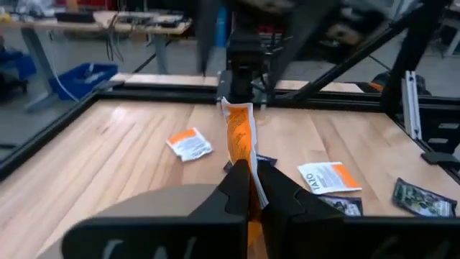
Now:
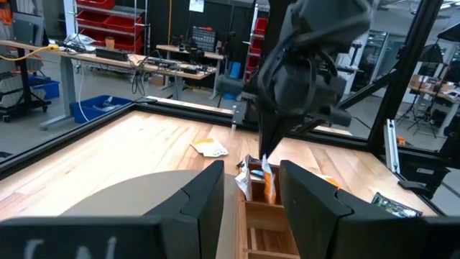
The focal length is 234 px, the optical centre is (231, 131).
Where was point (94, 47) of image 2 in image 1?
[54, 10]
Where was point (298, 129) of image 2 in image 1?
[296, 96]
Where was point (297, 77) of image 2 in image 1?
moved
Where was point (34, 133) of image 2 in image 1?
[22, 116]
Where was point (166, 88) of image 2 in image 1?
[150, 45]
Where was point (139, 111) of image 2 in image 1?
[106, 100]
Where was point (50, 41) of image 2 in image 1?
[1, 9]
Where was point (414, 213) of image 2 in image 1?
[448, 206]
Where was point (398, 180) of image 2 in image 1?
[421, 151]
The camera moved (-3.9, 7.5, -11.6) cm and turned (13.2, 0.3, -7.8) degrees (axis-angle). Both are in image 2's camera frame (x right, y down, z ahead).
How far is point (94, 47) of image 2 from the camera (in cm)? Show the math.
Same point in image 1: (54, 10)
Lens distortion: small
Without the rotation = (54, 10) rotated by (-13.2, -0.3, 7.8) degrees = (82, 51)
Disparity in x = 82 − 94 = -12 px
Pixels from centre = 82 − 231 = -149 px
Depth = (focal length × move right − pixels from centre × move ahead) ÷ disparity = (234 × (-3.9) − (-149) × (-11.6)) ÷ (-12) = (-912.6 − 1728.4) ÷ (-12) = -2641 ÷ (-12) = 220.1 cm
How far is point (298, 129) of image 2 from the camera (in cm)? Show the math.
Same point in image 1: (296, 96)
Lens distortion: small
Without the rotation = (296, 96) rotated by (-13.2, -0.3, 7.8) degrees = (295, 159)
Disparity in y = 159 − 129 = 30 px
Pixels from centre = 159 − 131 = 28 px
Depth = (focal length × move down − pixels from centre × move ahead) ÷ disparity = (234 × 7.5 − 28 × (-11.6)) ÷ 30 = (1755 − (-324.8)) ÷ 30 = 2079.8 ÷ 30 = 69.3 cm
